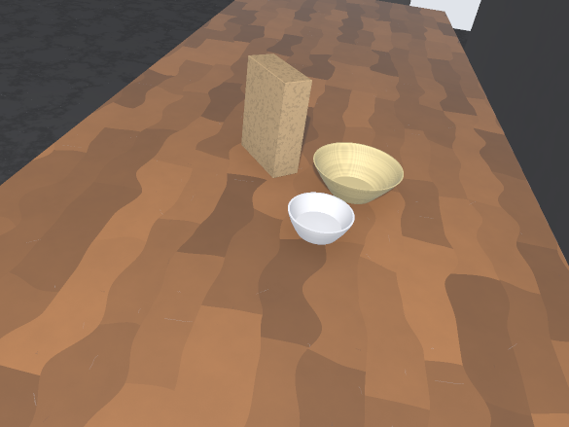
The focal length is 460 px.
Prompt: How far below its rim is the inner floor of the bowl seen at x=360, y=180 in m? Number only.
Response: 0.040

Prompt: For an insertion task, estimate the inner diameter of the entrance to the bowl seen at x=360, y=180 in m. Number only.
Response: 0.118

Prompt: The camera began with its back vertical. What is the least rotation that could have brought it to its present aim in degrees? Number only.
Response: 37

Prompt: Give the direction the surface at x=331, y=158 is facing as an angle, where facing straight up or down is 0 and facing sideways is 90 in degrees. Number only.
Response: 56

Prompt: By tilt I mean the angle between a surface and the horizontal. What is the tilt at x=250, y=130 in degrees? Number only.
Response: 90

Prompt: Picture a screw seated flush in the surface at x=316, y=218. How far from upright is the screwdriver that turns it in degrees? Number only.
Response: 0

